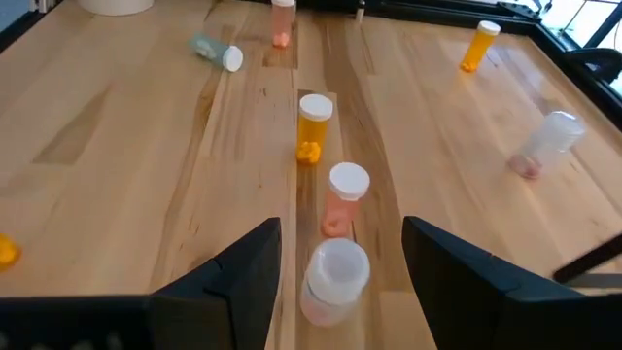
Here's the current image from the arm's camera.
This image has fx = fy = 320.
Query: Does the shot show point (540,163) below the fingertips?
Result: no
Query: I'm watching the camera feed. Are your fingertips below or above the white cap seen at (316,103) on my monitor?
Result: below
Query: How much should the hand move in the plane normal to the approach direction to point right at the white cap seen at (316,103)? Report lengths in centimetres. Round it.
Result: 1cm to the left and 2cm up
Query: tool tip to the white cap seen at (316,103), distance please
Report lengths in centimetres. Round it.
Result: approximately 16cm
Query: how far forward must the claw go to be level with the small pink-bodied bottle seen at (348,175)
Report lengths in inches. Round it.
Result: approximately 4in
